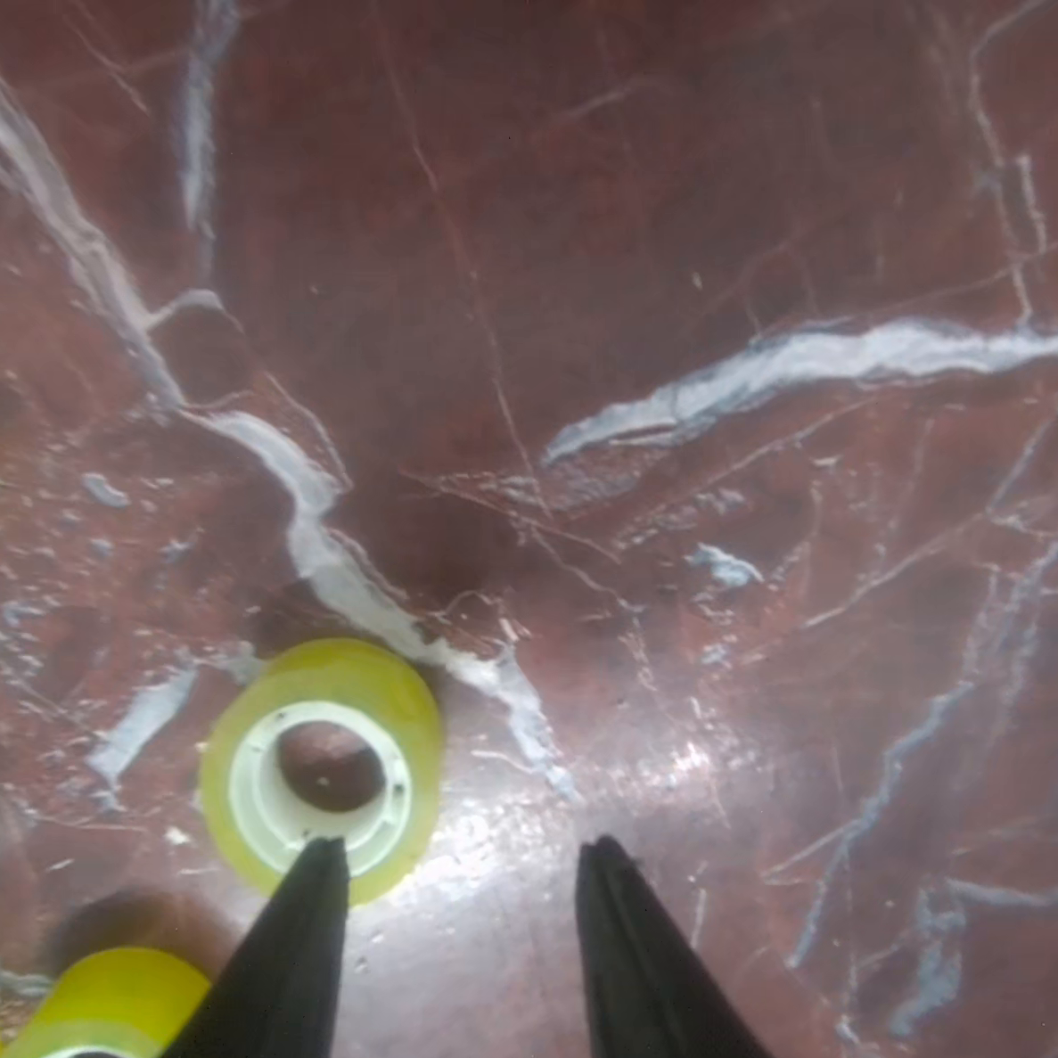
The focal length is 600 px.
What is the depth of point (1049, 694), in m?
0.13
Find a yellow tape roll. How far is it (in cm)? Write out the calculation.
Location: (334, 681)
Endpoints: (206, 751), (439, 783)
Span in pixels = sqrt((439 - 206)^2 + (783 - 751)^2) = 235 px
Physical span: about 4.7 cm
Depth = focal length * physical span / span in pixels = 600 * 4.7 / 235 = 12.0 cm
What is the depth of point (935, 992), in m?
0.14
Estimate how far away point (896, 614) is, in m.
0.13
